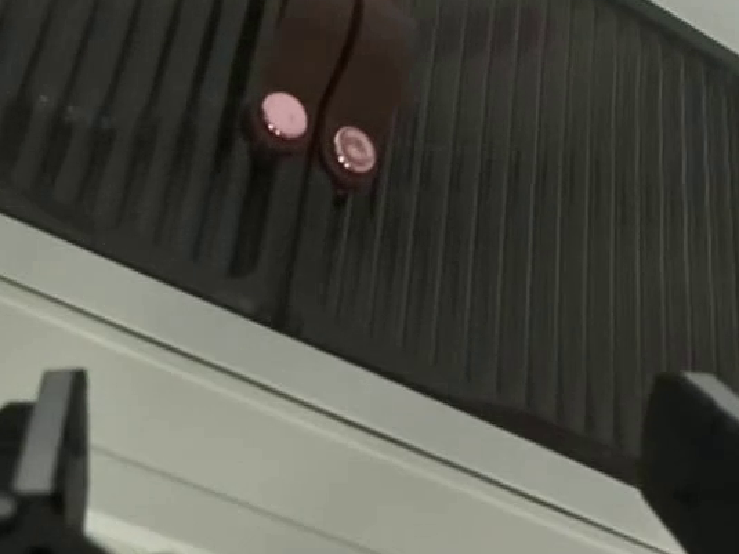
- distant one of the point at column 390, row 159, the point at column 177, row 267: point at column 390, row 159
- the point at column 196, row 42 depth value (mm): 280
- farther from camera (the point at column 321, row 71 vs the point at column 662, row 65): point at column 662, row 65
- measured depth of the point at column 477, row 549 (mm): 276
